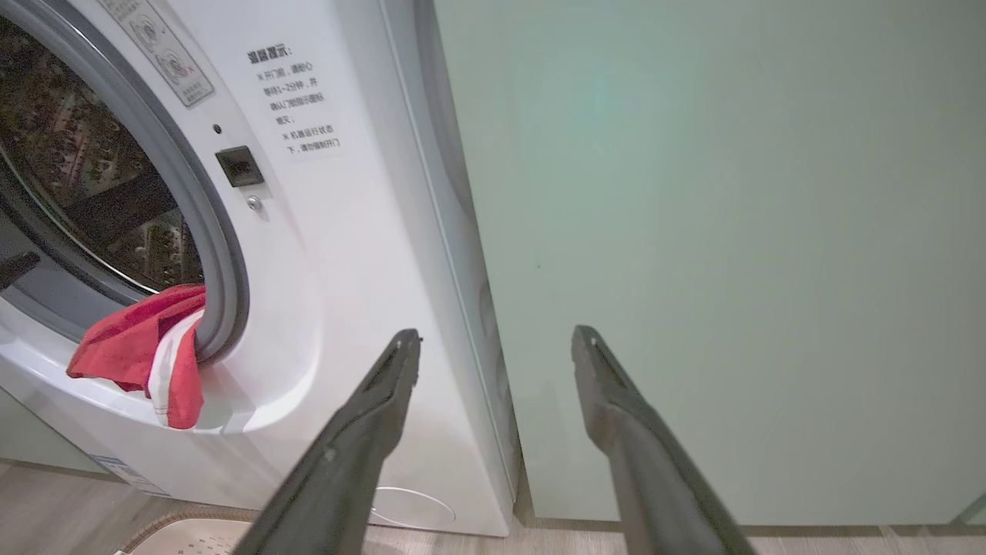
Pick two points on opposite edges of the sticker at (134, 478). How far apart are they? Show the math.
Actual size ≈ 10.9 cm
Edges: (99, 455), (162, 496)
Apparent size = sqrt((162 - 99)^2 + (496 - 455)^2) = 75 px
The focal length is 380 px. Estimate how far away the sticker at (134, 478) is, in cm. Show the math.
Depth = focal length * actual size / apparent size = 380 * 10.9 / 75 = 55.2 cm
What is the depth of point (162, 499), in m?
0.60
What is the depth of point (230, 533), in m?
0.41
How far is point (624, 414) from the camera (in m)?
0.08
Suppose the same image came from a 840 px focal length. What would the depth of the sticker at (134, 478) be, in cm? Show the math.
Depth = focal length * actual size / apparent size = 840 * 10.9 / 75 = 122.1 cm
